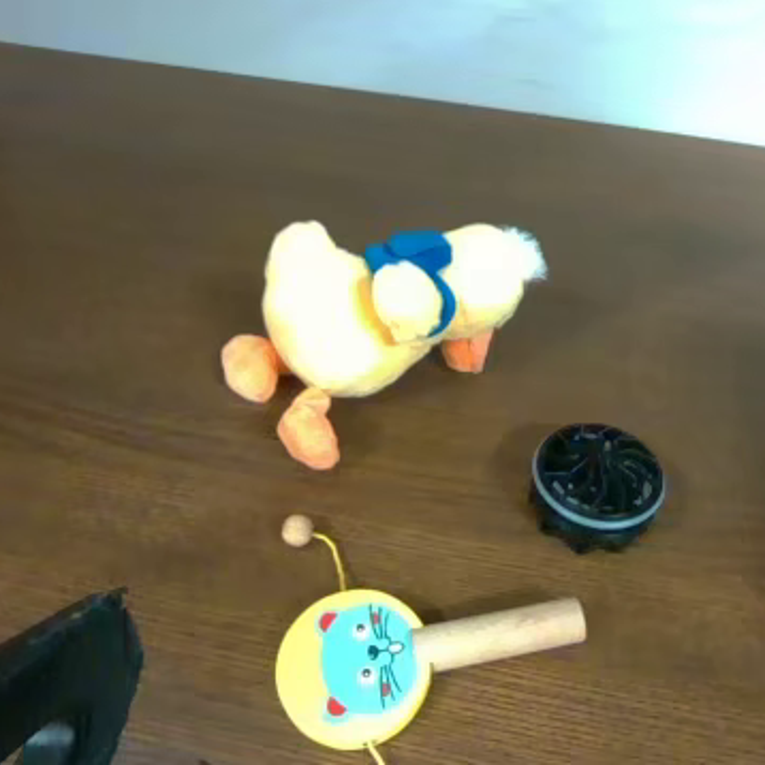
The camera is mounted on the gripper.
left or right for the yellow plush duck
Left.
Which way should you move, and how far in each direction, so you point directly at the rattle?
Left 1.3 inches, then down 4.1 inches.
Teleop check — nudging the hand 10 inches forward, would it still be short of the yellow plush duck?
No.
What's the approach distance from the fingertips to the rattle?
About 3.5 inches.
